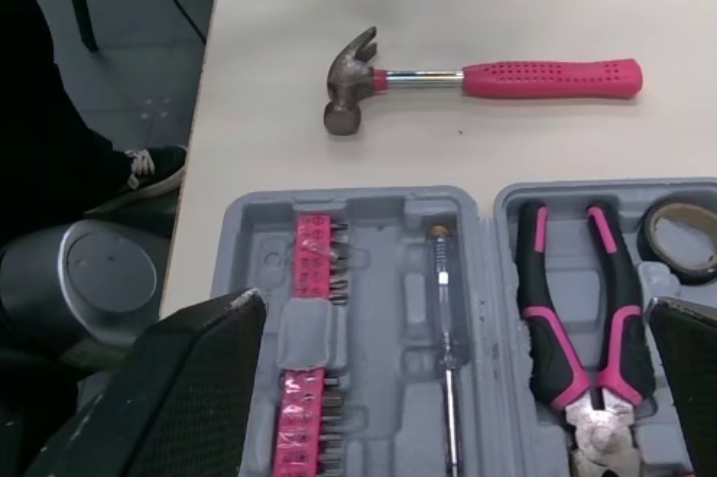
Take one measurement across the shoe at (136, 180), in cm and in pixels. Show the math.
Actual size ≈ 9.6 cm
Edges: (127, 150), (142, 198)
Size in the image = √((142 - 127)² + (198 - 150)²) = 50 px
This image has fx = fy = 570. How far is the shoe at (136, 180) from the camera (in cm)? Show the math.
Depth = focal length × actual size / size in the image = 570 × 9.6 / 50 = 109.4 cm
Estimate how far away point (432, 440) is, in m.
0.214
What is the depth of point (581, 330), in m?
0.248
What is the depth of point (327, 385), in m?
0.229
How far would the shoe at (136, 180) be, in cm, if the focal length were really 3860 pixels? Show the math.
Depth = focal length × actual size / size in the image = 3860 × 9.6 / 50 = 741.1 cm
